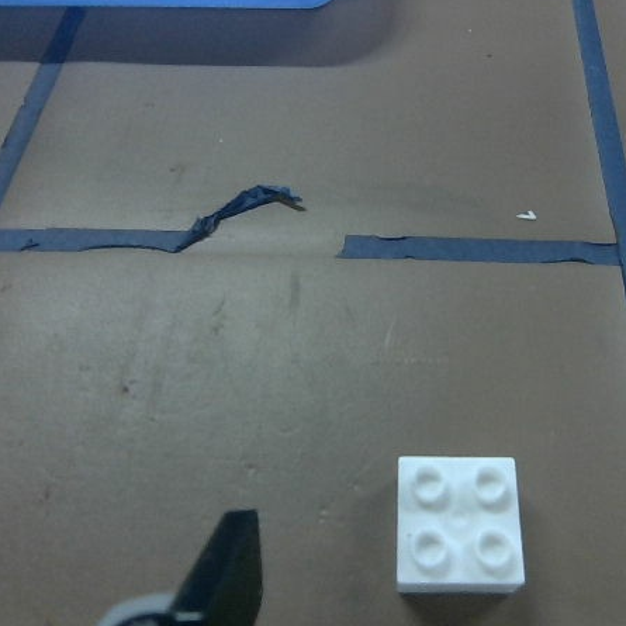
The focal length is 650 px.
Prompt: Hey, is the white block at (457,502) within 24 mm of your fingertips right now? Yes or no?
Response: yes

